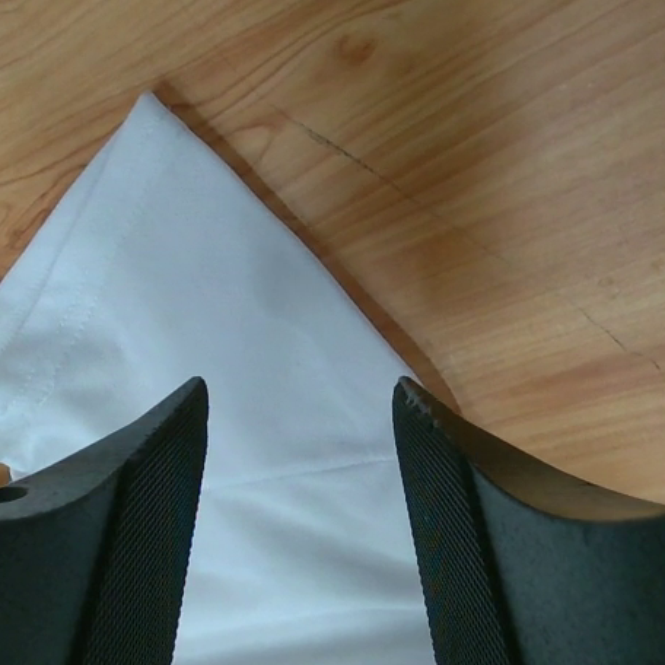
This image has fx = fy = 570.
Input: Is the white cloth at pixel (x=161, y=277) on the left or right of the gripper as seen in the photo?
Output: Left, as far as I can tell.
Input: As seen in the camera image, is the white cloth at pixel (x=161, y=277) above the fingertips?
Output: Yes.
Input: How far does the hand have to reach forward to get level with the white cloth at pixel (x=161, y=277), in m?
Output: 0.049 metres in the pointing direction.
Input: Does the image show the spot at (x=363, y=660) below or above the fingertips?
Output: In the image, the spot at (x=363, y=660) is below the fingertips.
